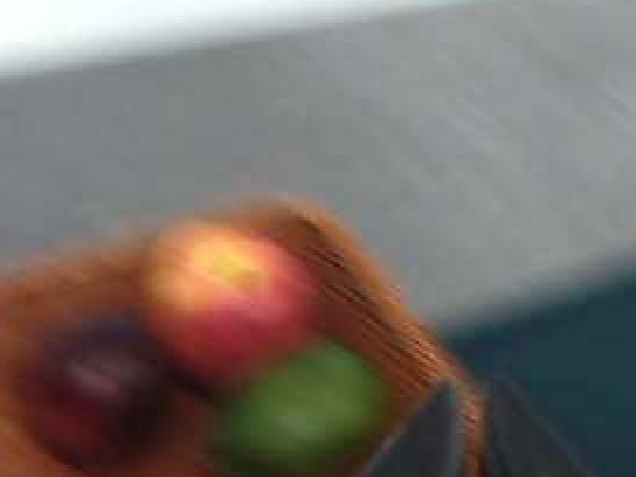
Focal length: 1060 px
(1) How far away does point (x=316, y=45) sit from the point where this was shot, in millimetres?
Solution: Approximately 833 mm.
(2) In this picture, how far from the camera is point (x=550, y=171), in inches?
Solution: Roughly 27.8 in.
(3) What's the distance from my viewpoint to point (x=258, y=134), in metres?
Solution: It's roughly 0.735 m from the lens.
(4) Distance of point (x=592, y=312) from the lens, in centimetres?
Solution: 59.1 cm from the camera.
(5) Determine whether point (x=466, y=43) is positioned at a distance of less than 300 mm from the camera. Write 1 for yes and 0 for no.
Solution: 0
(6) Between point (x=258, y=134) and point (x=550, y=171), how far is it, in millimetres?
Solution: About 201 mm, straight-line.
